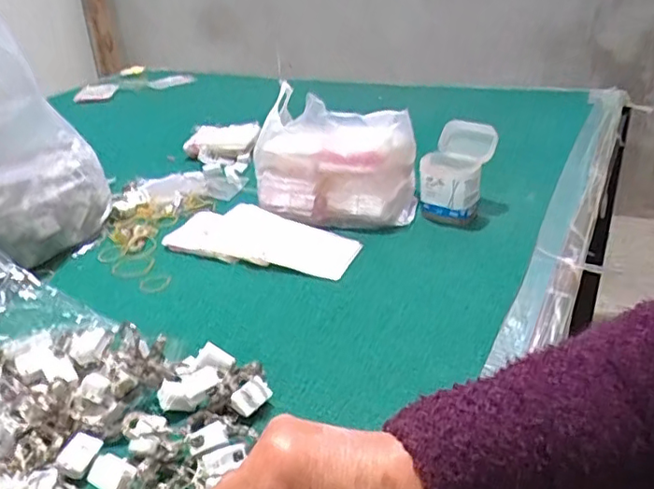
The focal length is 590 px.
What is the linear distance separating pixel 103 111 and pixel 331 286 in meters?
0.972

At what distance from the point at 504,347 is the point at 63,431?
34.6cm

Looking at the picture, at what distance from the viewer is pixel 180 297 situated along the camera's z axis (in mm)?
590

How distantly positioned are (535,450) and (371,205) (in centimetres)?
44.1

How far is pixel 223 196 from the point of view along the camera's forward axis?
0.828 meters

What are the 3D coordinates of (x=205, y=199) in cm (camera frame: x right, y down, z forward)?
(-16.6, -6.2, 80.4)

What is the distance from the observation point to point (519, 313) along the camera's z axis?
539 mm

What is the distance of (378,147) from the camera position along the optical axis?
697mm

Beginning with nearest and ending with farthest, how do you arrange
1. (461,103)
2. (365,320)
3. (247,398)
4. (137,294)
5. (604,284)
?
1. (247,398)
2. (365,320)
3. (137,294)
4. (461,103)
5. (604,284)

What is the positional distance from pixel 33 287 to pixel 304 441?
350mm

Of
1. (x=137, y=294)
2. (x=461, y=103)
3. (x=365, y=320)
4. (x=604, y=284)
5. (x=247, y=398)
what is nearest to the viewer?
(x=247, y=398)

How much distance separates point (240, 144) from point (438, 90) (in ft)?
1.439

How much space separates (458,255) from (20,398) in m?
0.424

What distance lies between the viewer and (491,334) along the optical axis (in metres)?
0.516

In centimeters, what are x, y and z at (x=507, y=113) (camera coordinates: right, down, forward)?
(34.3, -24.9, 112.2)

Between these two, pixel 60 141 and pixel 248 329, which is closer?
pixel 248 329

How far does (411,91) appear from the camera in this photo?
1182mm

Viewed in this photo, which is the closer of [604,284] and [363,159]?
[363,159]

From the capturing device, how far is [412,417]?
0.285 metres

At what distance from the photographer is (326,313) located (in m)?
0.543

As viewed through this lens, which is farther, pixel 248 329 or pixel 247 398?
pixel 248 329

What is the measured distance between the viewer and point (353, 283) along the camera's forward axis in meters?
0.591

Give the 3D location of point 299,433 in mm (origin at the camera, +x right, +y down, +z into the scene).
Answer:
(-13, 87, 273)
